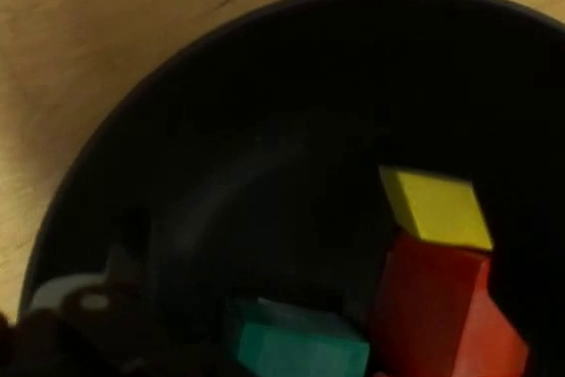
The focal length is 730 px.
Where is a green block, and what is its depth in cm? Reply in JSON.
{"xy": [305, 361], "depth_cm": 20.5}
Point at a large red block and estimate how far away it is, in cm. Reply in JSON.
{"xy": [427, 321], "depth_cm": 20.4}
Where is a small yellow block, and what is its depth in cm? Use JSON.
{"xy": [442, 212], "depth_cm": 21.2}
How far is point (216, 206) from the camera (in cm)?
22.6
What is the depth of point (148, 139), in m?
0.20
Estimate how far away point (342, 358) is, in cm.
20.6
